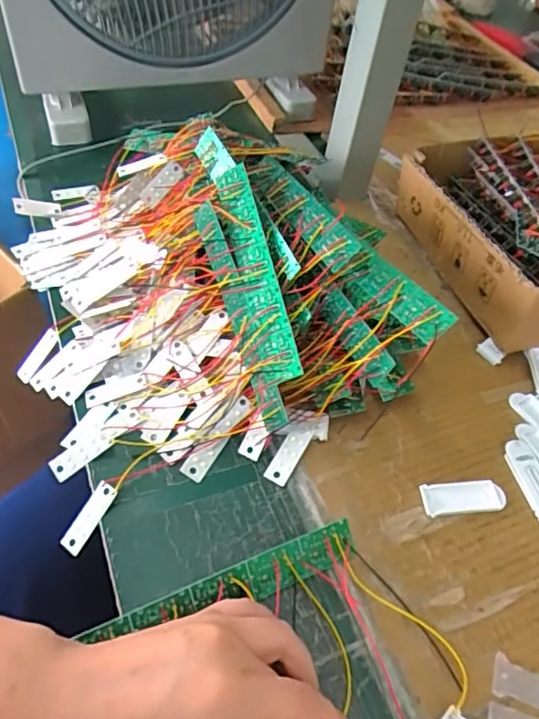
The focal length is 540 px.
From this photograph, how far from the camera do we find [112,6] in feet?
2.137

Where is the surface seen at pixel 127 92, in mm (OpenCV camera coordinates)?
(-166, -311, 618)

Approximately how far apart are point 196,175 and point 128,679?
369mm

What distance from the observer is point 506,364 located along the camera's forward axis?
46.3 cm

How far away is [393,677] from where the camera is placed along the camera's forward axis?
315mm

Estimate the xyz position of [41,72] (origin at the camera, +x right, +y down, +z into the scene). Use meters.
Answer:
(-0.325, -0.409, 0.751)

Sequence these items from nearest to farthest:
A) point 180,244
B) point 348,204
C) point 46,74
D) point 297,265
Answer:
1. point 297,265
2. point 180,244
3. point 348,204
4. point 46,74

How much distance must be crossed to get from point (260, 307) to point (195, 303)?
2.27 inches

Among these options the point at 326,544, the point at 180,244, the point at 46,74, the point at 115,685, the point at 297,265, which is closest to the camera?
the point at 115,685

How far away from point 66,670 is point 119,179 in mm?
414

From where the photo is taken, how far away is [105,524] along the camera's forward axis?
0.352 m

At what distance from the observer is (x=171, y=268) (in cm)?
41.1

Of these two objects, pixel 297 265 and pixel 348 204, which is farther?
pixel 348 204

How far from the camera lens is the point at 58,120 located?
0.634m

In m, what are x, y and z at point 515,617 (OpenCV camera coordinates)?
(0.150, 0.157, 0.341)

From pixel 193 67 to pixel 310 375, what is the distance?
444mm

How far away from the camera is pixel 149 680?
24.2 centimetres

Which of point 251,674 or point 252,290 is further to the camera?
point 252,290

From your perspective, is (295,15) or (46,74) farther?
(46,74)

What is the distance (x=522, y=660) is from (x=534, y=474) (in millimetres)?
122

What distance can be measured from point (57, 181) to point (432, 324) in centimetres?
42.9

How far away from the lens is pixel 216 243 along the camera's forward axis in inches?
15.75

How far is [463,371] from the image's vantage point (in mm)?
454
